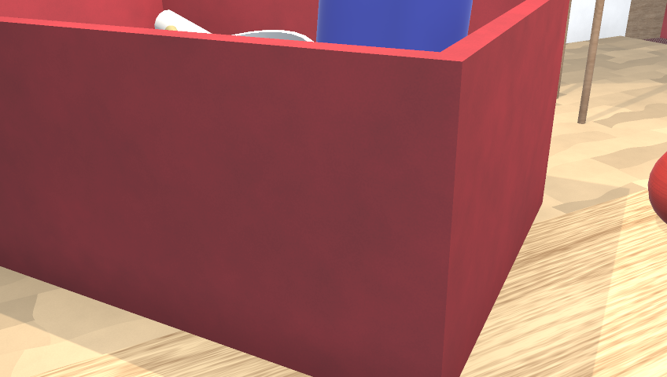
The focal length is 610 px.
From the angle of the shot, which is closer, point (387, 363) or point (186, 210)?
point (387, 363)

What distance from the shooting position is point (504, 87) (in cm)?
28.6

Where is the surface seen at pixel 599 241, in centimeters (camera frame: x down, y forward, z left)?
(3.8, 43.6, -19.1)

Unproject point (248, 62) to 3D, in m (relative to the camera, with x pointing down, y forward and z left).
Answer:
(-0.054, 0.259, 0.036)

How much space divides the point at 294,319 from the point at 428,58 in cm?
15.1

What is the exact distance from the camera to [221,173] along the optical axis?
0.953 feet

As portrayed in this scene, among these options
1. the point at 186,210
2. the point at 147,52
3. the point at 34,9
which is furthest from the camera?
the point at 34,9

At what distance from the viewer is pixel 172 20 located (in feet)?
1.762

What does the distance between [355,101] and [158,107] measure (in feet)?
0.351

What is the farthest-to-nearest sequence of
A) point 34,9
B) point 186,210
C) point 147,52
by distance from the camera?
point 34,9, point 186,210, point 147,52

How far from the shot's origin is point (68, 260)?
38.0 centimetres

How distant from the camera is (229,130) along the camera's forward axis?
27.8 centimetres

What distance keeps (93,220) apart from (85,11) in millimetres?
238

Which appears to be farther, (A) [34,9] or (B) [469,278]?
(A) [34,9]

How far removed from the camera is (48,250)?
386 millimetres

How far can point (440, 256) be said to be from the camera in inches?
9.86

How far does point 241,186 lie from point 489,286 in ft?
0.506

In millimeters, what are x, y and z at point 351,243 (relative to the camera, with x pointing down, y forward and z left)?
(25, 270, -8)

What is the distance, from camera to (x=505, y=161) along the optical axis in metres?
0.320

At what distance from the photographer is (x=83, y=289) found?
0.384 meters

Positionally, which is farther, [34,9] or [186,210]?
[34,9]

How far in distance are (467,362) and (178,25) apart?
1.240 ft
